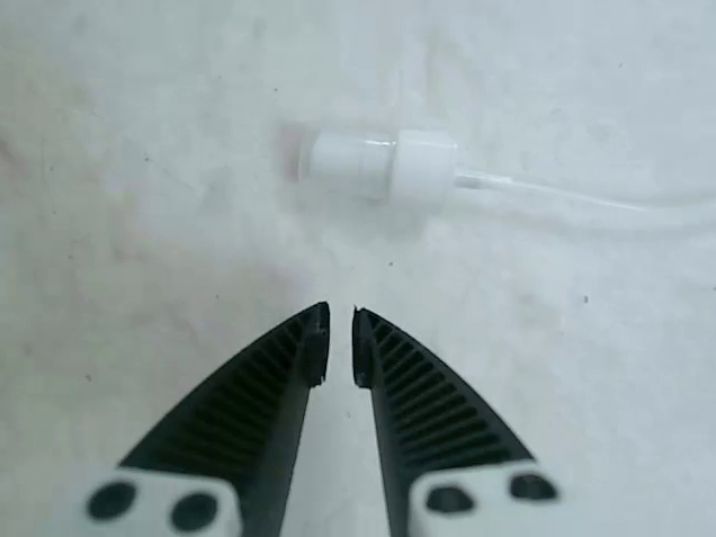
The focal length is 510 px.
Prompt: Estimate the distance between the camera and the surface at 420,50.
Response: About 164 mm

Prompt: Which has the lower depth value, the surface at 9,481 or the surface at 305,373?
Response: The surface at 305,373

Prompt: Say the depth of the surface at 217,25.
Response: About 163 mm

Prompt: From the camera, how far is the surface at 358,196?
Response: About 162 mm

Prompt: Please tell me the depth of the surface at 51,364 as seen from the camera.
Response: About 159 mm

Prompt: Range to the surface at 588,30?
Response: About 166 mm

